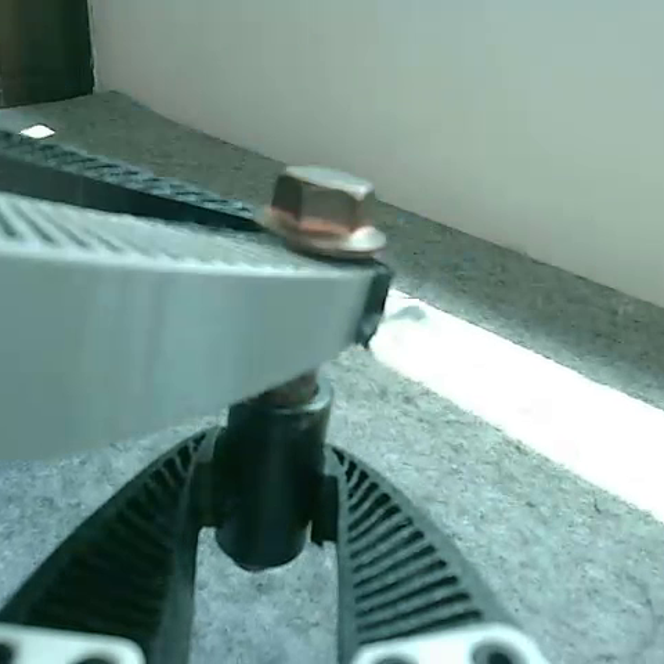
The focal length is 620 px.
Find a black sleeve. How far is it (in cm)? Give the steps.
Pixel: (266, 477)
Edge pixels: (213, 463), (321, 477)
Size in pixels = √((321 - 213)² + (477 - 463)²) = 109 px
Actual size ≈ 2.0 cm
Distance from the camera = focal length × actual size / size in pixels = 620 × 2.0 / 109 = 11.4 cm
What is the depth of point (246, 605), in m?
0.23
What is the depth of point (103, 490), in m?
0.26
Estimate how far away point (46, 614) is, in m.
0.07
